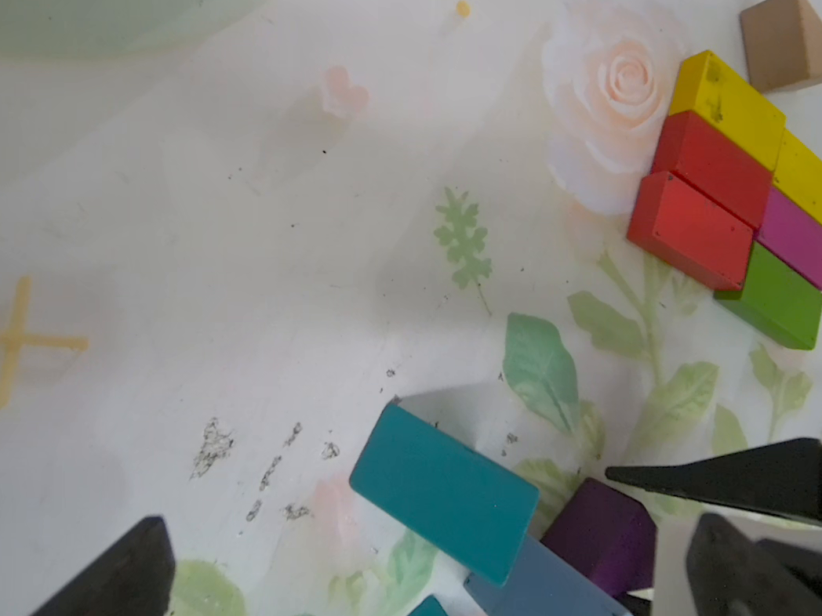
What is the longest dimension of the rectangle seen at (x=419, y=472)? Tell me briefly.
Answer:
Around 5.7 centimetres, longest side.
need width of the red brick seen at (x=685, y=228)
Answer in a sentence.
Answer:
I'd estimate 3.3 centimetres.
I want to know how far the red brick seen at (x=685, y=228) is from the camera. Answer in a sentence.
Answer:
The red brick seen at (x=685, y=228) sits about 23.2 centimetres away.
Work out how far the rectangle seen at (x=419, y=472) is from the camera's viewpoint. Tell me briefly.
Answer:
17.0 centimetres or so.
need distance the rectangle seen at (x=419, y=472) to the red brick seen at (x=685, y=228)
Tell me briefly.
Answer:
Estimated: 15.1 centimetres.
